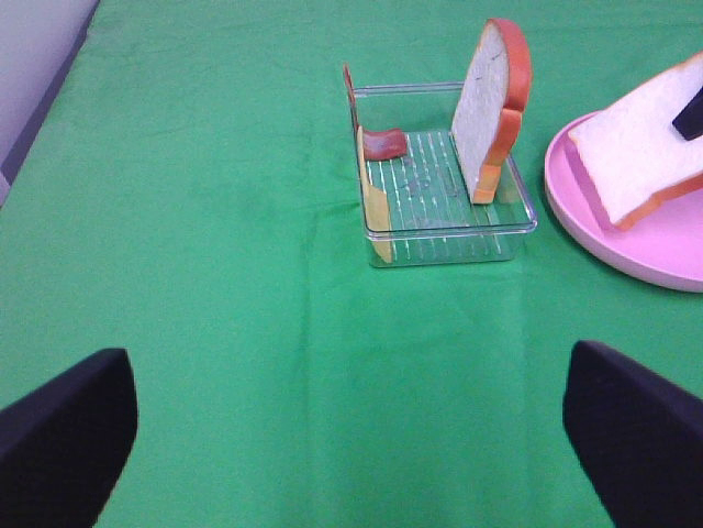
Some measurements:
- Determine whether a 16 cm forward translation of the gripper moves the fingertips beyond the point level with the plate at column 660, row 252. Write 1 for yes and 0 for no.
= 0
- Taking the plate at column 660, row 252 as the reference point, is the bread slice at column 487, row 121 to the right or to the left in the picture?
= left
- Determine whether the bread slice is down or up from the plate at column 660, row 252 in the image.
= up
